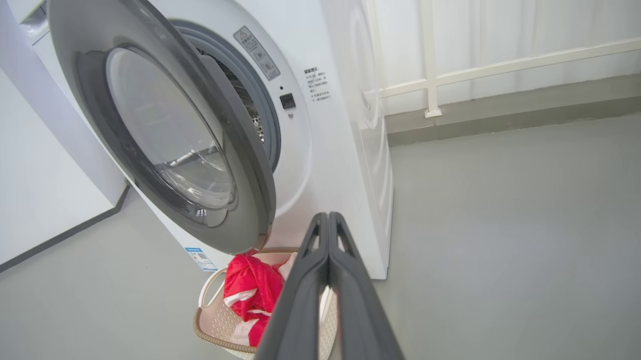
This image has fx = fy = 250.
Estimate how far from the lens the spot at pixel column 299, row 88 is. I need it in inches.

15.3 inches.

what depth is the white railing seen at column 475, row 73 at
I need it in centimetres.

106.4 centimetres.

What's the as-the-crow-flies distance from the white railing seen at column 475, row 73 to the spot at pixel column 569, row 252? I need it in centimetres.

84.3 centimetres.

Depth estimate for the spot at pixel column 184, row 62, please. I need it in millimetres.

254 millimetres.

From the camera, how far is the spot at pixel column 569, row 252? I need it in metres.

0.518 metres.

